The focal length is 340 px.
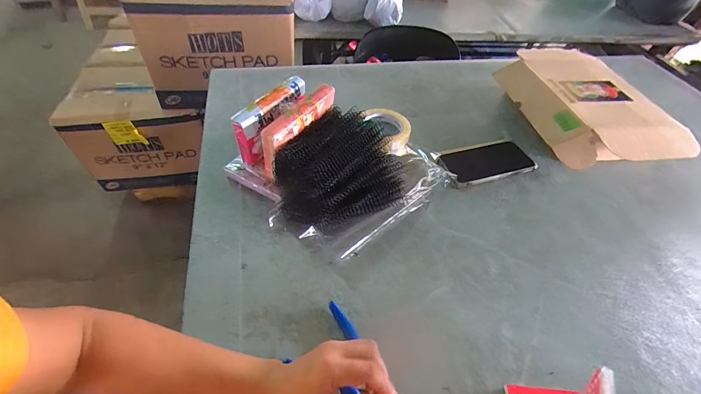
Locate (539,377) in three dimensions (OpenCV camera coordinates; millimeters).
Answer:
(216, 206, 383)

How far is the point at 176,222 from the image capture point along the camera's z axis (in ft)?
5.337

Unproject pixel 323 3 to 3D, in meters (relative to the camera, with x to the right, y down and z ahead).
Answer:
(-0.111, -0.788, 1.366)

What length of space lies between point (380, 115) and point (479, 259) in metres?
0.343

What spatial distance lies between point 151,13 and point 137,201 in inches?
35.17

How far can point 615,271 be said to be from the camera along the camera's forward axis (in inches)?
19.40

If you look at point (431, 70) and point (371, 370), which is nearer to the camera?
point (371, 370)

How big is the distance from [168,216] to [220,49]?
0.854 m

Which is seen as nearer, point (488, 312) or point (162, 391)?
point (162, 391)

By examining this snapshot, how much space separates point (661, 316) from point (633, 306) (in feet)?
0.114

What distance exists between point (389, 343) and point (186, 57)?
1.208m

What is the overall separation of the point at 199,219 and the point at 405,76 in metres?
0.599

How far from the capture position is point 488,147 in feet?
2.102

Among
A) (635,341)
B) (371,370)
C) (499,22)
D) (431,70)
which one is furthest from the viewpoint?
(499,22)

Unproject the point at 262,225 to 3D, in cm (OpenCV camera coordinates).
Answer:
(-13.1, 4.2, 49.8)

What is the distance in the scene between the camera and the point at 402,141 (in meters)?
0.641

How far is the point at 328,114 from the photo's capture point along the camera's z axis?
55.4 cm

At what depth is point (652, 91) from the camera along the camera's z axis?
2.928 feet

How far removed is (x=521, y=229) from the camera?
528 mm

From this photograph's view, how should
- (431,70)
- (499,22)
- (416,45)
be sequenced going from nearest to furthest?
1. (431,70)
2. (416,45)
3. (499,22)

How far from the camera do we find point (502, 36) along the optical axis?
1498mm

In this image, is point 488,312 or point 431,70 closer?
point 488,312

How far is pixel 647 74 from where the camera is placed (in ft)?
3.184
